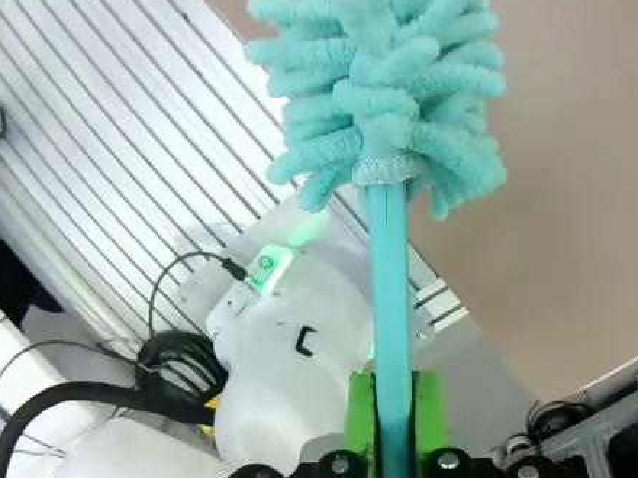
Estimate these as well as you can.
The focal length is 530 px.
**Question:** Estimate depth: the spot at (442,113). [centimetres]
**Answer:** 11.2 cm

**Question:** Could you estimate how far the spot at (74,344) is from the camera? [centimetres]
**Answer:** 71.6 cm

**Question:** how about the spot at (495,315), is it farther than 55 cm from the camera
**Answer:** no

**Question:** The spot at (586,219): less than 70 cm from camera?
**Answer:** yes

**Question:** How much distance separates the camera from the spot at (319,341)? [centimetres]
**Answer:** 44.7 cm

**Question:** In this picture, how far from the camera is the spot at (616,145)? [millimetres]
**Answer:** 346 mm

